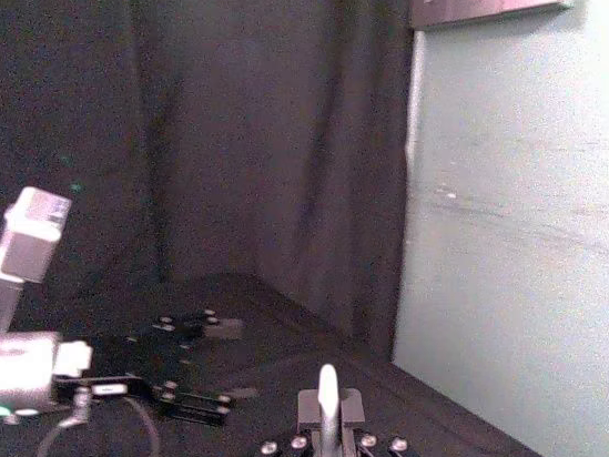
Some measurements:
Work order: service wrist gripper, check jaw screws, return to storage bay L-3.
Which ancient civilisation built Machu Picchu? The Inca
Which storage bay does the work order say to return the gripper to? Bay L-3
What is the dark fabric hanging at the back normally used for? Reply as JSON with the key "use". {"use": "blocking light or screening off an area"}
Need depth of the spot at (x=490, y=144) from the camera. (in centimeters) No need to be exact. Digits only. 75
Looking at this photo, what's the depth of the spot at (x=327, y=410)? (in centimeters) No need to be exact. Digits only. 14
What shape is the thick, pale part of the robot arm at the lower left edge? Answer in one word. Cylindrical
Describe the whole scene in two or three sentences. A gripper at the bottom of the view has a slim white object upright at its centre, above a dark surface. Another robot arm with a black two-fingered gripper reaches in from the left. Dark fabric hangs behind, and a pale, scuffed wall or panel stands on the right.
